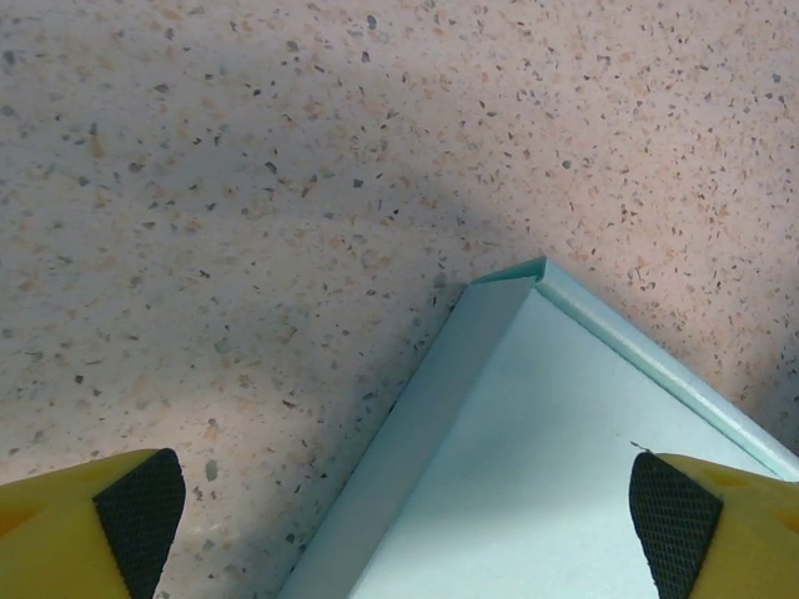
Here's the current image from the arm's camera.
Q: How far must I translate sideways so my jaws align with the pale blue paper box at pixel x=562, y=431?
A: Right: 0.039 m
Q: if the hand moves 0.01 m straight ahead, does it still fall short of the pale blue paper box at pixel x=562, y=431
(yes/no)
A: Yes
